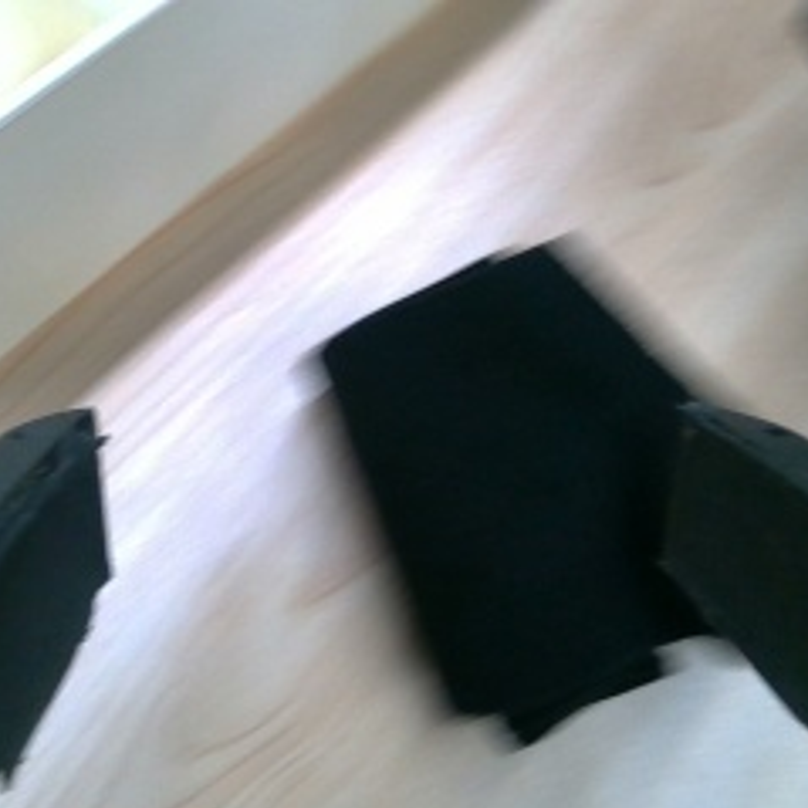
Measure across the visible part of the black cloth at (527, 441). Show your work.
True span ≈ 10.4 cm
Edge pixels: (466, 271), (618, 694)
Span in the image = √((618 - 466)² + (694 - 271)²) = 449 px
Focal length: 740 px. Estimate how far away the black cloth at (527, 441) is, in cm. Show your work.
Distance = focal length · true span / span in the image = 740 · 10.4 / 449 = 17.1 cm
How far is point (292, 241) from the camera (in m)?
0.20
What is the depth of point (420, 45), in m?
0.22
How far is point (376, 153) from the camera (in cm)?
21.0
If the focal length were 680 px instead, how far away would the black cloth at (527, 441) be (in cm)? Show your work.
Distance = focal length · true span / span in the image = 680 · 10.4 / 449 = 15.8 cm
